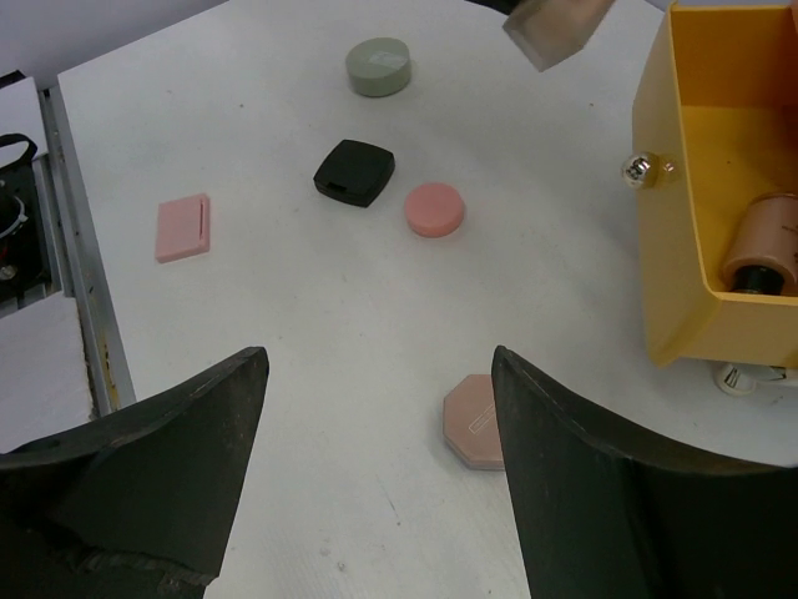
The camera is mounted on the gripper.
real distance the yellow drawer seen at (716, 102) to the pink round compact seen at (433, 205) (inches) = 9
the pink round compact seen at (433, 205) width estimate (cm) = 5
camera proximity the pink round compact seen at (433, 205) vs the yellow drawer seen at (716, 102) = yellow drawer
